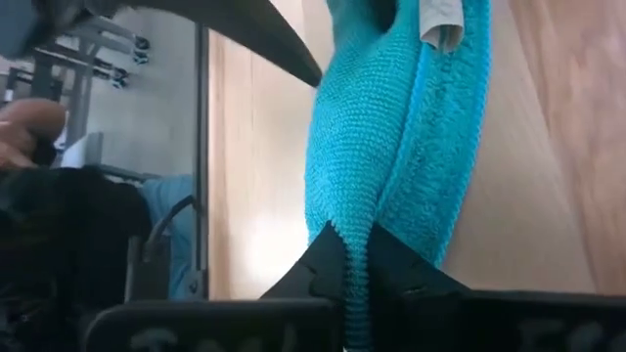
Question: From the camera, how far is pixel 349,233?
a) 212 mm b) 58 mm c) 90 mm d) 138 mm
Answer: c

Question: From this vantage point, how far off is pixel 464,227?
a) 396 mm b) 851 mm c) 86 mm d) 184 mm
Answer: c

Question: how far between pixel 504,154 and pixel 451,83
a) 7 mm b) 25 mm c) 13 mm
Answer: b

